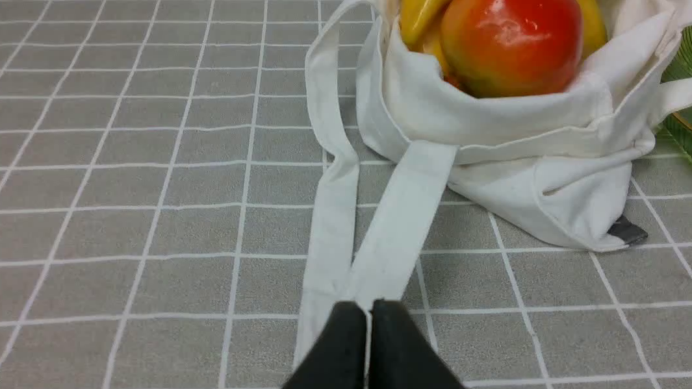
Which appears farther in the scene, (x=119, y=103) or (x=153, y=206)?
(x=119, y=103)

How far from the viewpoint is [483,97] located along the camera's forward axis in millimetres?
316

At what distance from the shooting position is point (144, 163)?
1.203 feet

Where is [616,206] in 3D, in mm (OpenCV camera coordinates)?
(149, 7, 322)

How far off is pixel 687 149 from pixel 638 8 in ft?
0.308

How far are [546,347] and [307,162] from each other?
17.7cm

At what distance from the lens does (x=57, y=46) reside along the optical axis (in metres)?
0.471

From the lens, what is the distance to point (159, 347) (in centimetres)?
26.9

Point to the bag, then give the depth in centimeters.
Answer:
(524,125), 30.6 centimeters

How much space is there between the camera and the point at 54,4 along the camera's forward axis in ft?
1.709

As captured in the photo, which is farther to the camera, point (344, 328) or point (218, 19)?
point (218, 19)

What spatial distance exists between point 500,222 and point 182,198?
0.183 m

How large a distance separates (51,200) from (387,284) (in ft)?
0.687

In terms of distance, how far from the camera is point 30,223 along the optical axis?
326mm

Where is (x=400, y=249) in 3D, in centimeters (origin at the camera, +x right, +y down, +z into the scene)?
(2.4, 2.4, 25.9)

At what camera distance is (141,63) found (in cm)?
45.7

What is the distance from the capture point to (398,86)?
0.329 m

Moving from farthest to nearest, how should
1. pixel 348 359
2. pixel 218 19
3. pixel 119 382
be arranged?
pixel 218 19
pixel 119 382
pixel 348 359
